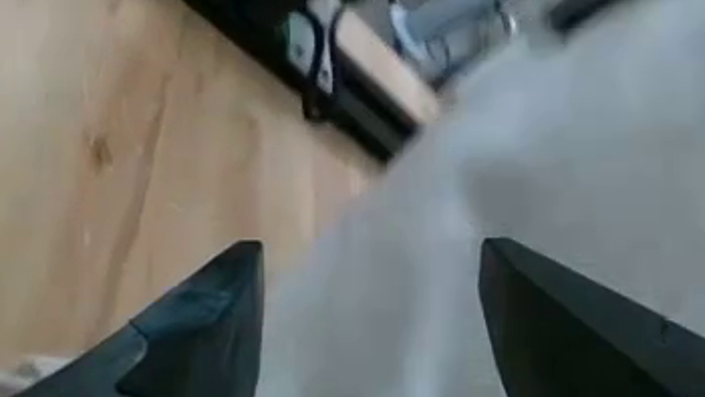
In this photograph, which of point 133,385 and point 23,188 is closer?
point 133,385

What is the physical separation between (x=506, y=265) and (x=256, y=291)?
0.119ft

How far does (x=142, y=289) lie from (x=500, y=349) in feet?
0.798

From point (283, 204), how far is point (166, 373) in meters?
0.371

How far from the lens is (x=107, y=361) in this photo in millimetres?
63

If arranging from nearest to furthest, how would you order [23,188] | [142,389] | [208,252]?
[142,389] < [23,188] < [208,252]

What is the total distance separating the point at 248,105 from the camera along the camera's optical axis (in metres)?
0.444

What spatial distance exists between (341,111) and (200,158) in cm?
18.2

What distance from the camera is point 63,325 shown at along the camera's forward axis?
267 millimetres

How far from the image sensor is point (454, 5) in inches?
110.22

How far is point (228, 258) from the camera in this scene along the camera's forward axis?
0.310ft

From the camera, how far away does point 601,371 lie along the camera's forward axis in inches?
2.92

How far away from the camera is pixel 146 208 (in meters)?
0.330

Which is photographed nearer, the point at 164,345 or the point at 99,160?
the point at 164,345

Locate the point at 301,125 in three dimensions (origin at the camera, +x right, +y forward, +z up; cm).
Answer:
(-4.0, 49.1, 5.5)

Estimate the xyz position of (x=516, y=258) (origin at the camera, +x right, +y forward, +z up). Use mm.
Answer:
(24, 97, -9)

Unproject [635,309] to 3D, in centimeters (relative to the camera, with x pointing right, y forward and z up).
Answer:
(3.4, 8.1, -1.3)

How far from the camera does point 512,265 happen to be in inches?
3.72

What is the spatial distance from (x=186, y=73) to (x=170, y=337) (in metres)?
0.354

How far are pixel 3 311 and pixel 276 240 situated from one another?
0.189 m

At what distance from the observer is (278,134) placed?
0.463 meters

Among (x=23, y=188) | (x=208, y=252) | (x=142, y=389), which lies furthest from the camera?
(x=208, y=252)
